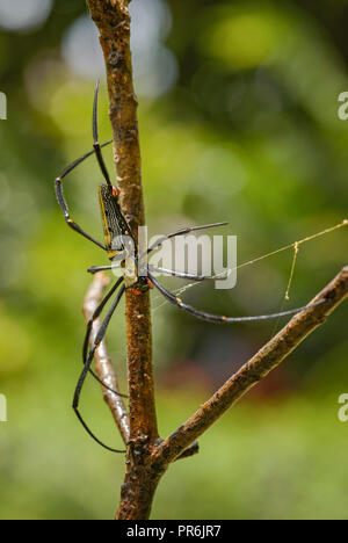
- What's the end-to-end length of the spider @ column 117, row 253? Use a full sentence.
- Measured along its longest side, the spider @ column 117, row 253 is about 149 mm.
- What is the true length of the branch @ column 104, row 357, not its size in pixels? Use a full sentence.
- The longest side of the branch @ column 104, row 357 is approximately 66 mm.
